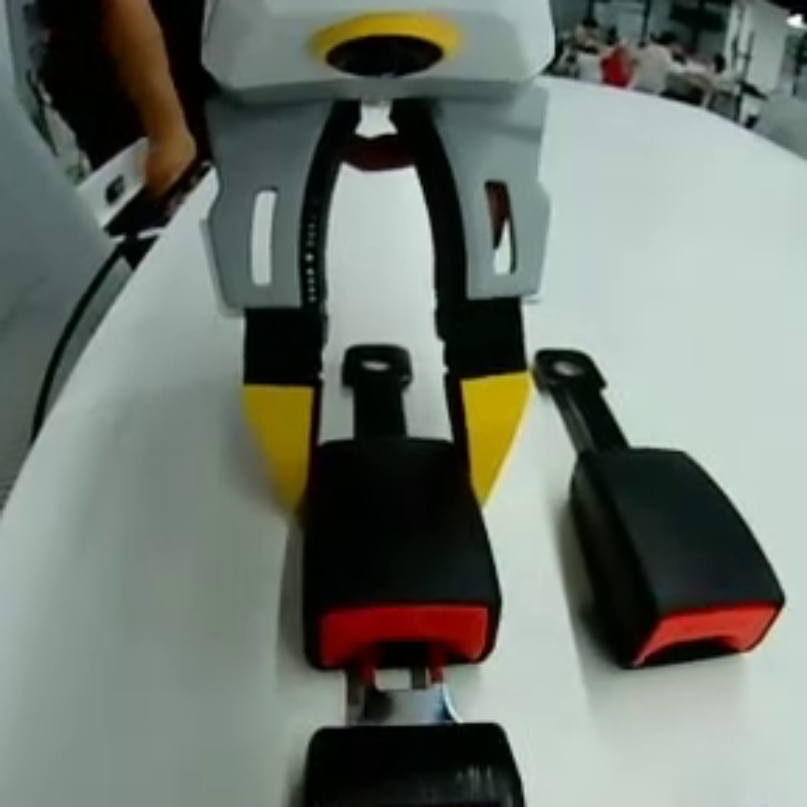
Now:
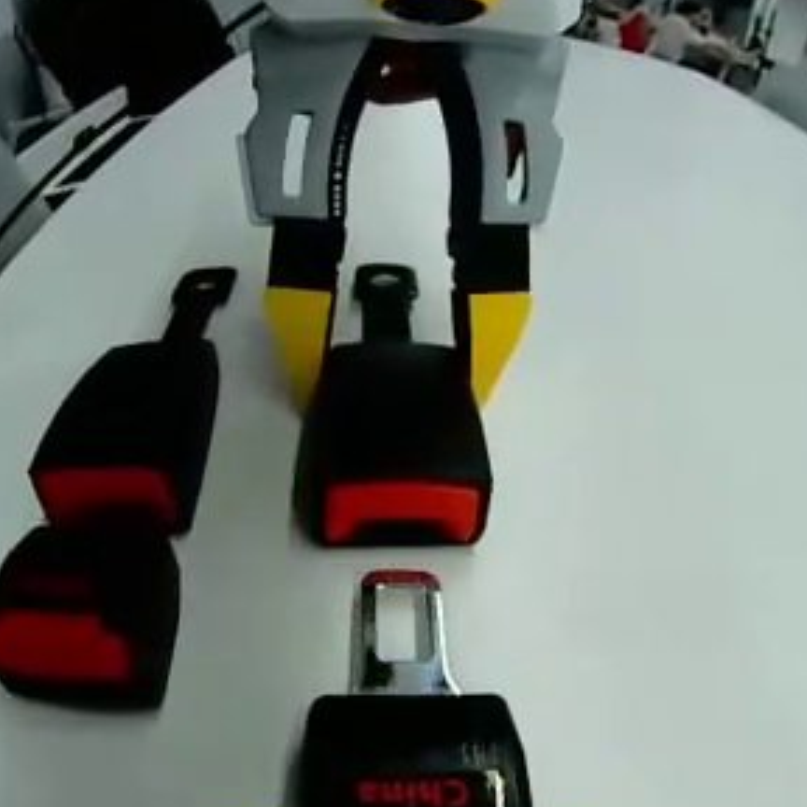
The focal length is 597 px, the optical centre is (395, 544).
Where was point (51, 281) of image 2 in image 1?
[172, 348]
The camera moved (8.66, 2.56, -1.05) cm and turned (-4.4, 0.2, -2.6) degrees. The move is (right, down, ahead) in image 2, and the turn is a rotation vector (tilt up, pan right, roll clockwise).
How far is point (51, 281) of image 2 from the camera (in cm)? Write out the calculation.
Same point in image 1: (172, 348)
Lens distortion: too large to triangulate
Depth ≈ 27.1 cm
